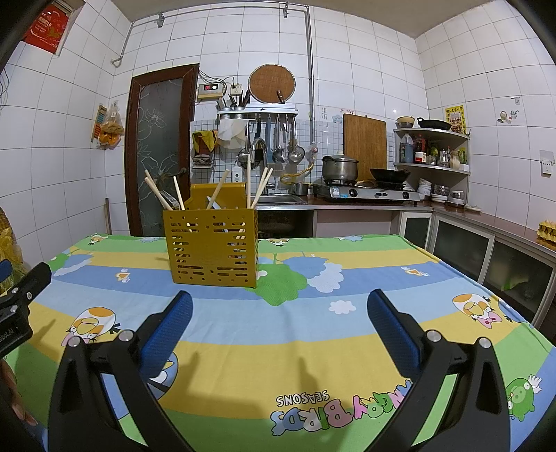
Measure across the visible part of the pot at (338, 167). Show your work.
Actual size ≈ 16.3 cm
Opposite edges: (339, 180), (340, 154)
Size in pixels = √((340 − 339)² + (180 − 154)²) = 26 px
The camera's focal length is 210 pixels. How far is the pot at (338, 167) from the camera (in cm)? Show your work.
Depth = focal length × actual size ÷ size in pixels = 210 × 16.3 ÷ 26 = 131.7 cm
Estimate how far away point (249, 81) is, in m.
1.375
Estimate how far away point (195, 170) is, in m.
1.515
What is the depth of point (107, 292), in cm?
27.3
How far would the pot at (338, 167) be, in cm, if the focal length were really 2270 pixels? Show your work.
Depth = focal length × actual size ÷ size in pixels = 2270 × 16.3 ÷ 26 = 1423.1 cm
